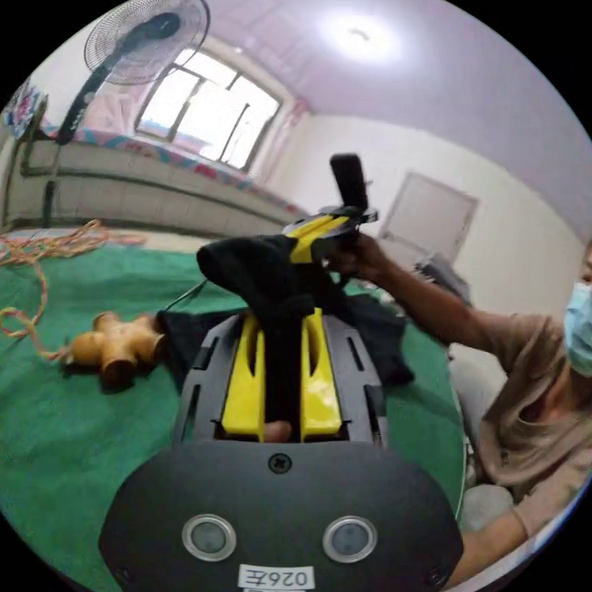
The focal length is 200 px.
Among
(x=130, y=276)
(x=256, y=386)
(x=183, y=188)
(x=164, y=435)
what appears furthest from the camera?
(x=183, y=188)

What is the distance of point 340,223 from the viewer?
0.205 meters

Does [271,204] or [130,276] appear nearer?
[130,276]

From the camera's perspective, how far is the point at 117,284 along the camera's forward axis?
208 millimetres

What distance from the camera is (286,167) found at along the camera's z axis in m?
3.072

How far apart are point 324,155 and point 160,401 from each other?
3.622 metres

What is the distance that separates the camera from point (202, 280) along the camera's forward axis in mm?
329

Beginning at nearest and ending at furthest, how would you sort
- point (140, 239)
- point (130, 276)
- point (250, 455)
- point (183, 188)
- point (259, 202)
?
1. point (250, 455)
2. point (130, 276)
3. point (140, 239)
4. point (183, 188)
5. point (259, 202)

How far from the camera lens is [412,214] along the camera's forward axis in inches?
86.21

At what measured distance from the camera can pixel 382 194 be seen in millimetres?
2389

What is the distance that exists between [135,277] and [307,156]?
359.3cm

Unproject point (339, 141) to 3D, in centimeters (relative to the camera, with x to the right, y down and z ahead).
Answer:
(72.9, -252.3, 265.2)

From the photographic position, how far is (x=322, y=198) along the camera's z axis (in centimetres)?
284.0

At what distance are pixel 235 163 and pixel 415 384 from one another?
343.5 cm

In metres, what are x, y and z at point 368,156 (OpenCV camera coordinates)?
(1.087, -2.092, 2.452)

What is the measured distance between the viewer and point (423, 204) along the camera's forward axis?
6.899 ft

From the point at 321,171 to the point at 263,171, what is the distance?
36.96 inches

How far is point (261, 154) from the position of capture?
2.741 metres

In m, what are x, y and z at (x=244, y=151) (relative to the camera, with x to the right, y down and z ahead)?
(-0.782, -2.302, 2.609)

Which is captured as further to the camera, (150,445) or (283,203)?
(283,203)

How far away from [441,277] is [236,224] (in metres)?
1.162

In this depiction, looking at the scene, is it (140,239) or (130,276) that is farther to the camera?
(140,239)

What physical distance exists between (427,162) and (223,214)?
2763 mm
